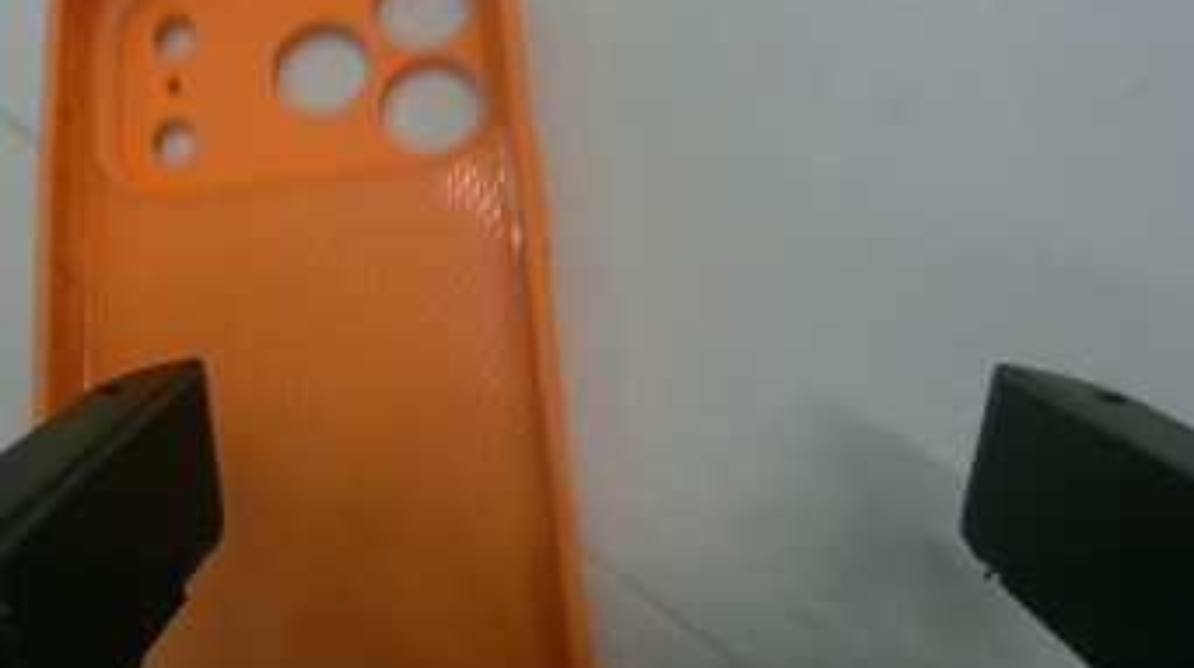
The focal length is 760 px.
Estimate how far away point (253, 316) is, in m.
0.122
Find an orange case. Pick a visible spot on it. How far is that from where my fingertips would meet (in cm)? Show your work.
Where the fingertips would meet: pixel (577, 393), depth ≈ 11.2 cm
Orange case: pixel (323, 257), depth ≈ 12.4 cm
Ahead = object depth - fingertip depth = 12.4 - 11.2 = 1.2 cm
Right of the fingertips ≈ -4.0 cm
Down from the fingertips ≈ -2.1 cm
Distance = √(ahead² + right² + down²) = √(1.2² + (-4.0)² + (-2.1)²) = 4.7 cm
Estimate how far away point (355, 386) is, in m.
0.119
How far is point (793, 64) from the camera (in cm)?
12.6
